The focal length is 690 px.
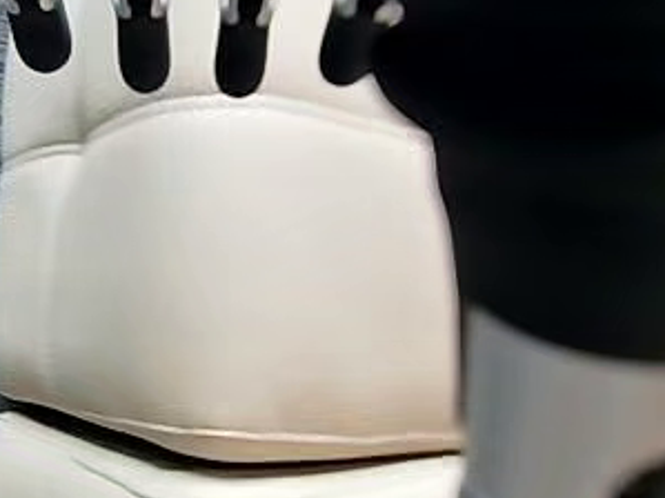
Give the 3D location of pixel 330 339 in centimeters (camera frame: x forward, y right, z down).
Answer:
(38.9, -0.2, 4.9)

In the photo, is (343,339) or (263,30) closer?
(263,30)

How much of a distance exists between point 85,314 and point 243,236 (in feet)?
0.54

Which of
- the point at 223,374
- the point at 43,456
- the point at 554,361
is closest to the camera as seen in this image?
the point at 554,361

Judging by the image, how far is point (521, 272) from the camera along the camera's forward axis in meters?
0.07

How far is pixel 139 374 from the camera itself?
1.395ft

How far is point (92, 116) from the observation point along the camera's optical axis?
486mm

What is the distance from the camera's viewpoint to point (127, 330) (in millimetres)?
428

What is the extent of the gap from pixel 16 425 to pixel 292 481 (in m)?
0.31

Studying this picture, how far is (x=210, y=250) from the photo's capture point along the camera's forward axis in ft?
1.26

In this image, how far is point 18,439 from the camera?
56.1cm

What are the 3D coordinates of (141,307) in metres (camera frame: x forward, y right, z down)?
(0.416, -0.117, 0.036)

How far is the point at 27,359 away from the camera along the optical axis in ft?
1.86

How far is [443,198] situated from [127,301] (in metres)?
0.38

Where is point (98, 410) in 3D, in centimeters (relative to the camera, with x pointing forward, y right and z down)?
(46.9, -16.0, 11.0)

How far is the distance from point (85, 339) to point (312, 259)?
0.635 ft

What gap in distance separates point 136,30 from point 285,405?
254mm

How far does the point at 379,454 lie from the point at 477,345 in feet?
1.15

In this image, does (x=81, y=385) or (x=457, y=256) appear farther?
(x=81, y=385)

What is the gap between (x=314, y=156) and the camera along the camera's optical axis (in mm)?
382

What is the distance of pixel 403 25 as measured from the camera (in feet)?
0.23

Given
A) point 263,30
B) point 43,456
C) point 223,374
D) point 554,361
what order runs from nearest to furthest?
point 554,361
point 263,30
point 223,374
point 43,456

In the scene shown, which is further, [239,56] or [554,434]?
[239,56]
